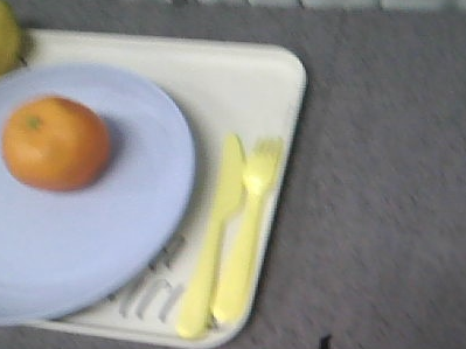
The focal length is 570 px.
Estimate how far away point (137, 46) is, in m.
0.487
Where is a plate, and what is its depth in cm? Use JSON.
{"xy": [23, 253], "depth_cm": 42.8}
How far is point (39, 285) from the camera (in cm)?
41.7
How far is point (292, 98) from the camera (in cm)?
45.7
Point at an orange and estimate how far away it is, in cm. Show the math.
Location: (55, 139)
Edge pixels: (56, 96), (56, 189)
Size in pixels = 189 - 96 = 93 px
Physical size ≈ 6.5 cm
Distance = focal length · physical size / size in pixels = 570 · 6.5 / 93 = 39.8 cm
